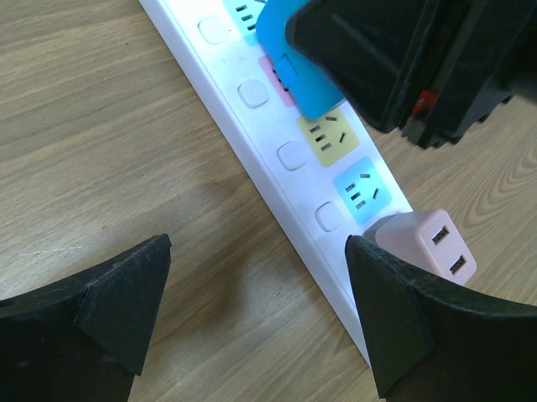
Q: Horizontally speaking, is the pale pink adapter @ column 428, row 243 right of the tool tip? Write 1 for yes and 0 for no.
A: 1
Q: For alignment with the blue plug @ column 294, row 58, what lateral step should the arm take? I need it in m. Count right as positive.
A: 0.018
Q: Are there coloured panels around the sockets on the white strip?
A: Yes, the sockets sit in coloured panels.
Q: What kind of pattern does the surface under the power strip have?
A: It has a brown wood-grain pattern with streaky lines.
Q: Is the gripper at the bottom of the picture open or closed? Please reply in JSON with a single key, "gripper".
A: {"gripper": "open"}
